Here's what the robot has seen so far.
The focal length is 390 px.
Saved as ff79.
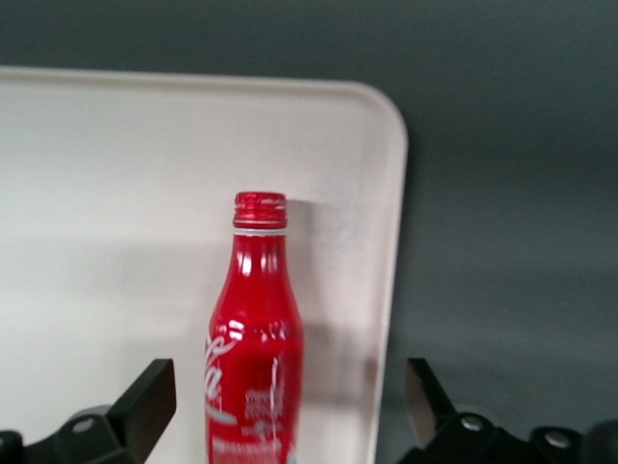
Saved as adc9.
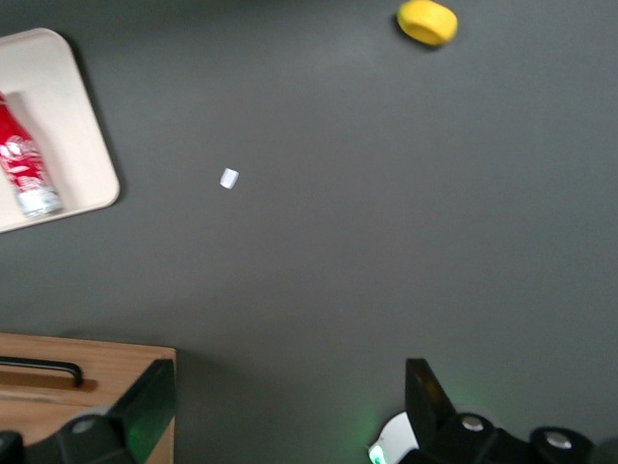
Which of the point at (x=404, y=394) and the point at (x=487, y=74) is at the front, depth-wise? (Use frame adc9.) point at (x=487, y=74)
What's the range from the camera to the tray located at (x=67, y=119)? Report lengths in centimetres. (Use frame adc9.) 60.4
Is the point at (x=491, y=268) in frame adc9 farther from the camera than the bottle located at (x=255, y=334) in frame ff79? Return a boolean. True
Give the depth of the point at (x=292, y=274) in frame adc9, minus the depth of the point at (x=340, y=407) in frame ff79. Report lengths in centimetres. 43.2
